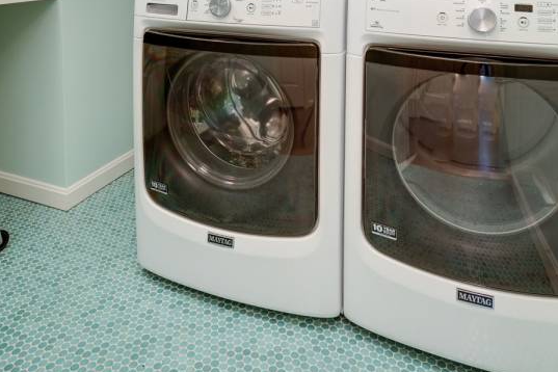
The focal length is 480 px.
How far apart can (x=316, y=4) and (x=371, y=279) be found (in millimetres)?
654

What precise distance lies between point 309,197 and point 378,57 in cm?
37

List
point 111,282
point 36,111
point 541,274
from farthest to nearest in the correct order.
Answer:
point 36,111, point 111,282, point 541,274

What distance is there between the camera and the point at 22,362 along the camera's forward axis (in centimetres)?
116

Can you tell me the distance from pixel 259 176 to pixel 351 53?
0.39 meters

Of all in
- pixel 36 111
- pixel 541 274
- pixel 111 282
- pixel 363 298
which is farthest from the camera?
pixel 36 111

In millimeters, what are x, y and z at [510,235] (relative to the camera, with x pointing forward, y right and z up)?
(1035, 493, -105)

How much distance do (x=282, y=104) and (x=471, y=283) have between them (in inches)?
23.4

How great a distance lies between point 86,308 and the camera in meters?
1.36

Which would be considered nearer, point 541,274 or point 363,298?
point 541,274

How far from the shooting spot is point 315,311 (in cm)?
127

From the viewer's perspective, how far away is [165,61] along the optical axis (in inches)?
48.5

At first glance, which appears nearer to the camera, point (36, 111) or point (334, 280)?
point (334, 280)

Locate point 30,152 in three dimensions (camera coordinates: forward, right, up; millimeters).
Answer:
(1895, -978, 133)

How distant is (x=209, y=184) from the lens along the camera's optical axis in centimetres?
131

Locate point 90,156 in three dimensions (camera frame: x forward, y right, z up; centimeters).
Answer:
(199, -78, 12)

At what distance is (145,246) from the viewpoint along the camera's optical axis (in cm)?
144

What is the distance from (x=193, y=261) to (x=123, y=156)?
1.03 m

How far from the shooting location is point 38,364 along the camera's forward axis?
3.80 ft

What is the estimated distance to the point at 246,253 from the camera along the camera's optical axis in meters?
1.27

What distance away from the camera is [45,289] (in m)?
1.43

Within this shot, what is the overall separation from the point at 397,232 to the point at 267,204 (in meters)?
0.33
